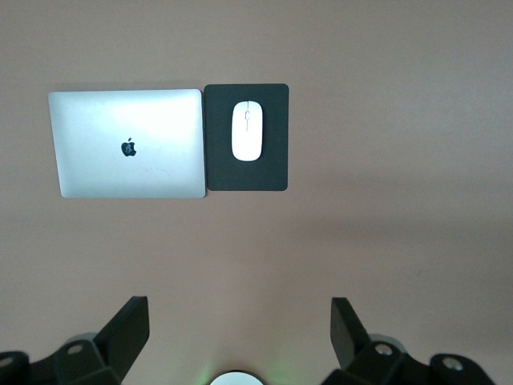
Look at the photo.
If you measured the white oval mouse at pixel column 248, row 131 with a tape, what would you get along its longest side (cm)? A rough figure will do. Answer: about 11 cm
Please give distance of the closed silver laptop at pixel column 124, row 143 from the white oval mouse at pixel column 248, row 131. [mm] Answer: about 250 mm
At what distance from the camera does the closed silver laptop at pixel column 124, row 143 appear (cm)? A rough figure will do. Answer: about 62 cm
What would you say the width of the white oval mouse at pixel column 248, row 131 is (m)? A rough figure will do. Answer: about 0.06 m
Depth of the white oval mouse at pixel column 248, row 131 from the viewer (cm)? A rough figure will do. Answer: about 60 cm
